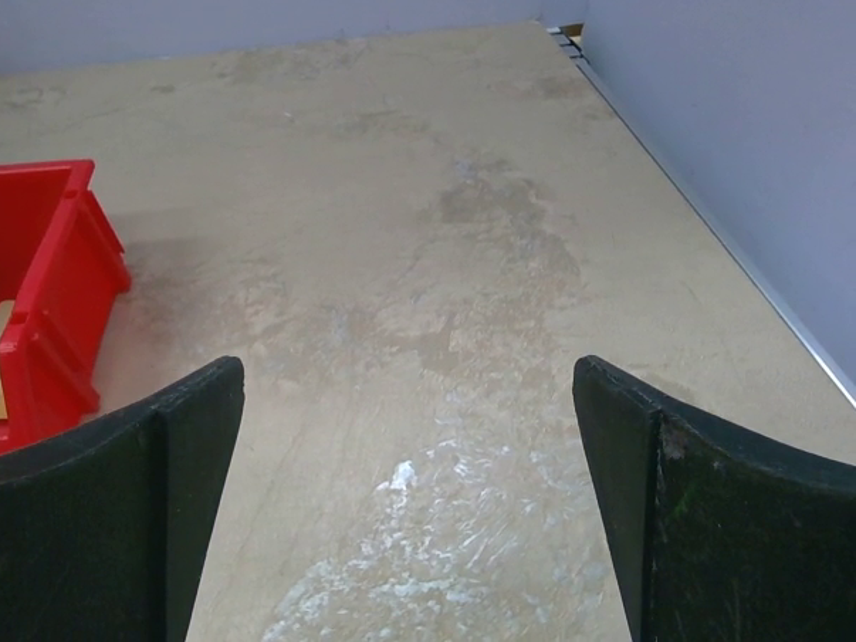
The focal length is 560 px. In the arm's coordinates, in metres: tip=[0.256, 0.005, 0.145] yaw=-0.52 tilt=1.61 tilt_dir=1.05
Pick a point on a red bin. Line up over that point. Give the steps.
Red bin: at (47, 245)
Going straight down, the gripper lands at: (415, 546)
Offset right in the picture ≈ -0.181 m
Offset up in the picture ≈ 0.119 m
Picture right, in the arm's axes = (cos(yaw), sin(yaw)) = (cos(-0.52), sin(-0.52)) = (0.868, -0.497)
Picture up, in the arm's axes = (-sin(yaw), cos(yaw)) = (0.497, 0.868)
Move = offset right × picture right + offset up × picture up = -0.181 × (0.868, -0.497) + 0.119 × (0.497, 0.868) = (-0.098, 0.193) m
Goal = tip + move = (0.256, 0.005) + (-0.098, 0.193) = (0.158, 0.198) m
Distance to move = √((-0.098)² + 0.193²) = 0.216 m
Already lined up (within 0.02 m)? 0.216 ≥ 0.02, so no
